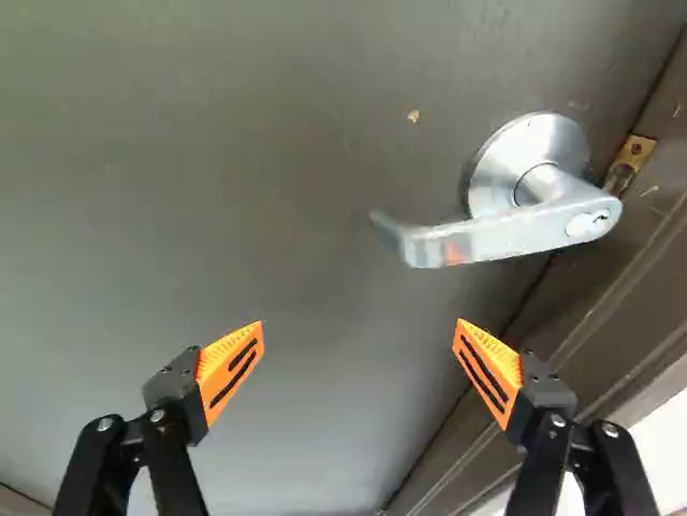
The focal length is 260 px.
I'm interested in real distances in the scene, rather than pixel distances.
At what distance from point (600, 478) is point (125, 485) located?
185mm

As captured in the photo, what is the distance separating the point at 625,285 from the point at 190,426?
277 millimetres

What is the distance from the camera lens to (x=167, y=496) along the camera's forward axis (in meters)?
0.077

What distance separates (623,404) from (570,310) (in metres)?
0.074

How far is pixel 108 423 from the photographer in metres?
0.102

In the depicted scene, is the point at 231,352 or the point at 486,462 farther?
the point at 486,462

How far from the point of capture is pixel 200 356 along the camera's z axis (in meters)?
0.137

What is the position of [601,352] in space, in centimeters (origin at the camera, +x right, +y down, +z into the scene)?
(19.0, 6.3, 19.1)

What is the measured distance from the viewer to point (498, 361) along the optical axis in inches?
5.20

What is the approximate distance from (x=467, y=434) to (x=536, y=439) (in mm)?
323

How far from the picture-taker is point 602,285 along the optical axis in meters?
0.190

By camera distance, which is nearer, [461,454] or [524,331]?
[524,331]

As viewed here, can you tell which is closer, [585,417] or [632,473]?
[632,473]

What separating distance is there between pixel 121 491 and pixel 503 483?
0.374 m

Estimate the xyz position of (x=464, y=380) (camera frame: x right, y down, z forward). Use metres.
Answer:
(0.151, 0.149, 0.345)

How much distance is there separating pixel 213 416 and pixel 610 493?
0.164 metres

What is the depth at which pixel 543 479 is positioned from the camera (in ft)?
0.269

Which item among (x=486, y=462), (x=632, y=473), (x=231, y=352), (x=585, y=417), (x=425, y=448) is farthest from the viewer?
(x=425, y=448)

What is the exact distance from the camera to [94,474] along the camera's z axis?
0.082m

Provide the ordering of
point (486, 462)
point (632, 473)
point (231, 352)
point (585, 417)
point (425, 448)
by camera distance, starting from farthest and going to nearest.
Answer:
point (425, 448), point (486, 462), point (585, 417), point (231, 352), point (632, 473)

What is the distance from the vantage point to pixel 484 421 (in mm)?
321

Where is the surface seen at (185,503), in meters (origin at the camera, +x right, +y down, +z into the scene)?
(-0.051, 0.071, 0.076)

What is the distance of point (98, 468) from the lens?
0.084 metres
